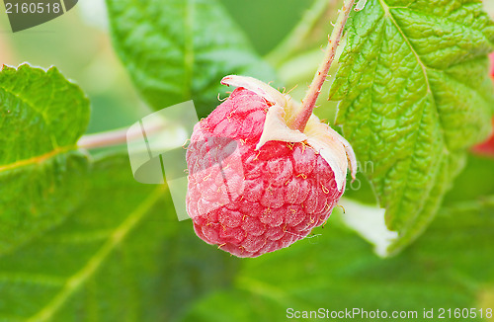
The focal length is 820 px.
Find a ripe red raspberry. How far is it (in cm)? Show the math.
Pixel: (262, 173)
Edges: (246, 256), (276, 92)
Size in pixels = sqrt((276 - 246)^2 + (256 - 92)^2) = 167 px
Real size: about 2.1 cm
Depth = focal length * real size / size in pixels = 820 * 2.1 / 167 = 10.3 cm
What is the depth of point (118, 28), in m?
0.136
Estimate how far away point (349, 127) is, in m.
0.113
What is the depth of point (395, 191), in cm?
11.7
